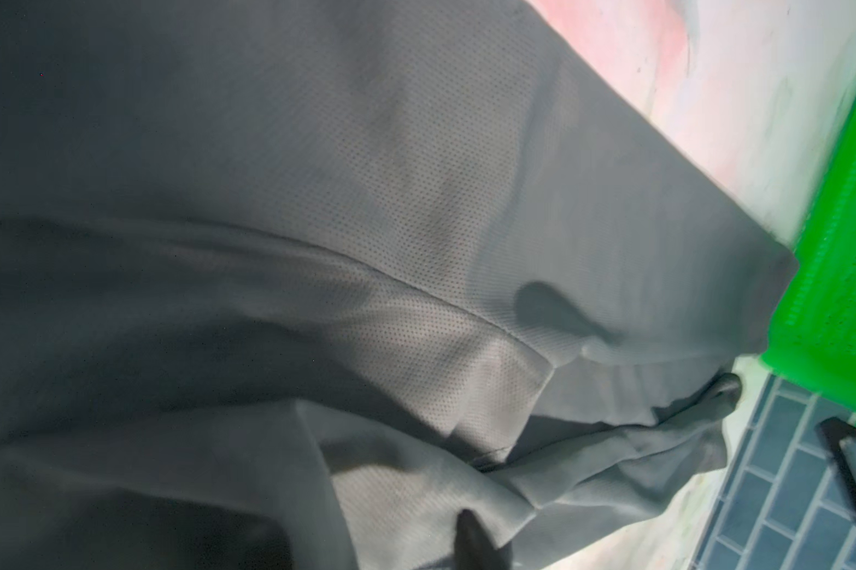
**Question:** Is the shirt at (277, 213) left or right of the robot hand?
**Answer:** Left.

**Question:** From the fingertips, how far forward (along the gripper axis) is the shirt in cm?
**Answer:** 2.7 cm.

